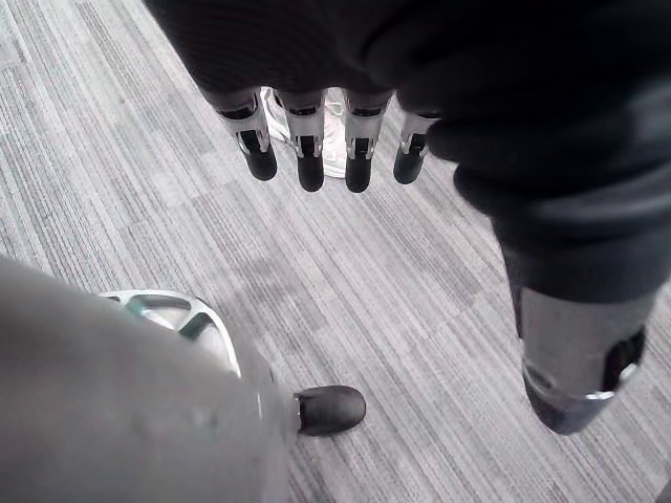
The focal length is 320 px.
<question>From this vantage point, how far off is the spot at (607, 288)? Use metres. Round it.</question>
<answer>about 0.07 m</answer>
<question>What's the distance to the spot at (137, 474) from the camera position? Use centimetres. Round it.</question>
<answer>about 12 cm</answer>
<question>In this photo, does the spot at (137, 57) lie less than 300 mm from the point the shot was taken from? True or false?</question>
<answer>false</answer>
